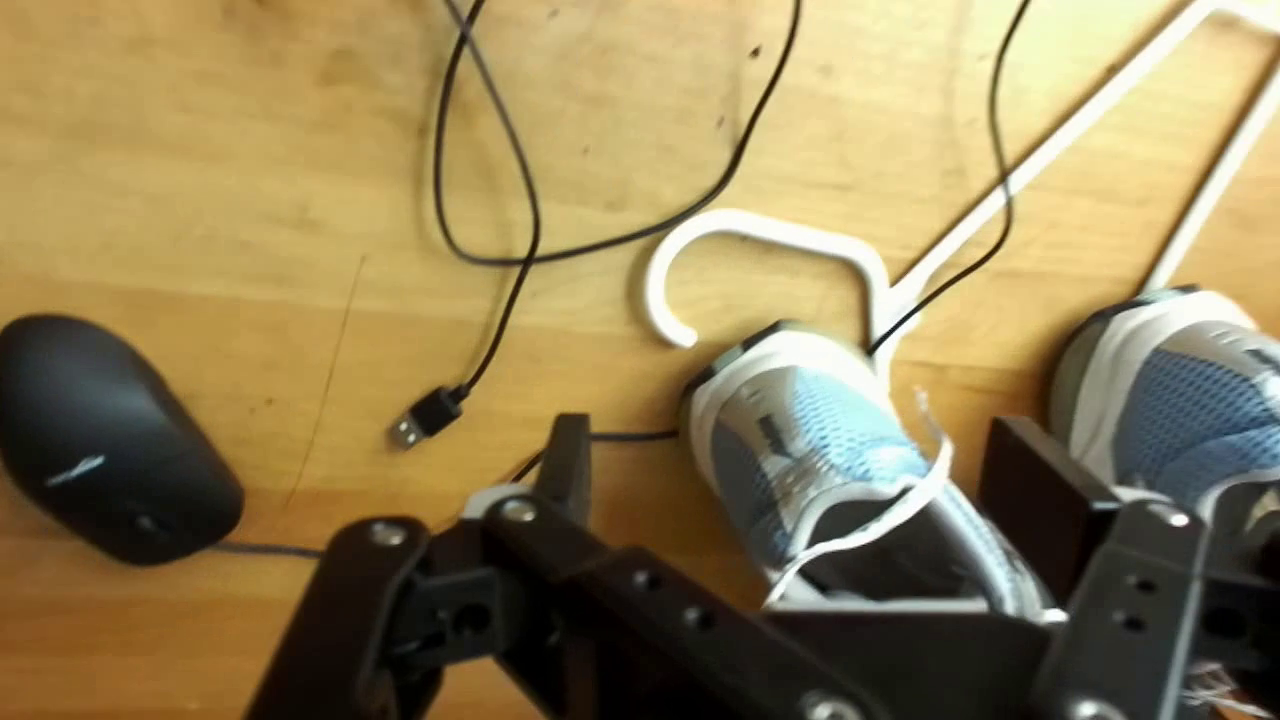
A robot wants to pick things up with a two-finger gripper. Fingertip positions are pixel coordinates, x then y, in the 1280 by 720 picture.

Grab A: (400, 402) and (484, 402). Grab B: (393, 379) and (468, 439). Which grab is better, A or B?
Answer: B

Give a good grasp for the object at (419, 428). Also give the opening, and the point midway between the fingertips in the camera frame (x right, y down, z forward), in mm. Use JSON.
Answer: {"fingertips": [[397, 382], [463, 436]], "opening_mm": 36, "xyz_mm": [-89, 20, 306]}

